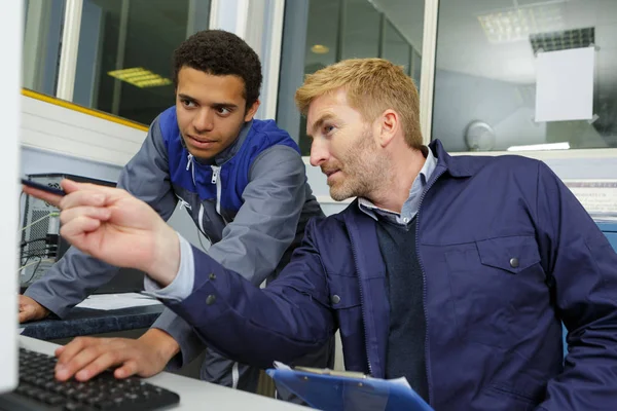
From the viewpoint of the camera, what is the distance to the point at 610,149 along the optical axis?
1794 mm

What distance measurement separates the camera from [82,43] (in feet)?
7.07

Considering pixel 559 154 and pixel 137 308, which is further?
pixel 559 154

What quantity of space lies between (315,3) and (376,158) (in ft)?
5.67

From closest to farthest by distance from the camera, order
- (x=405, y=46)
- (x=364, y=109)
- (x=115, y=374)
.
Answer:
(x=115, y=374)
(x=364, y=109)
(x=405, y=46)

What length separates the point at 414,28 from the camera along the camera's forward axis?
230cm

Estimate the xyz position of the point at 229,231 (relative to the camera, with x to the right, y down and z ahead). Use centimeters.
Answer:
(-16, 5, 101)

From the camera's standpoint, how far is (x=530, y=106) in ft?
6.51

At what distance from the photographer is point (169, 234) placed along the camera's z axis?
0.66 m

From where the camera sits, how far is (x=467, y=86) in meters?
2.13

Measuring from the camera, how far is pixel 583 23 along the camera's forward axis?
6.37 ft

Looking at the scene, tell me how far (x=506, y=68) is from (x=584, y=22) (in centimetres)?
32

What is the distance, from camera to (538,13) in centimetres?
204

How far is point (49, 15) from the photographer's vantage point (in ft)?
6.19

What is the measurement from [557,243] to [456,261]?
0.19 metres

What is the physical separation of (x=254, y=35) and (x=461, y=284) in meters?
1.89

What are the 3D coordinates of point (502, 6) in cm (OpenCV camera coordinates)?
(82, -84, 212)

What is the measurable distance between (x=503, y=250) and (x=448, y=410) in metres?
0.31

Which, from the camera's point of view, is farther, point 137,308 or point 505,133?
point 505,133

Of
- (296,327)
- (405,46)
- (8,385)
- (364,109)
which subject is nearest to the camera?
(8,385)

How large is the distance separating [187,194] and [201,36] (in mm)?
418

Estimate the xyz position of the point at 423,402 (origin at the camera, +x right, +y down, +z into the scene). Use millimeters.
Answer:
(123, 211, 536)
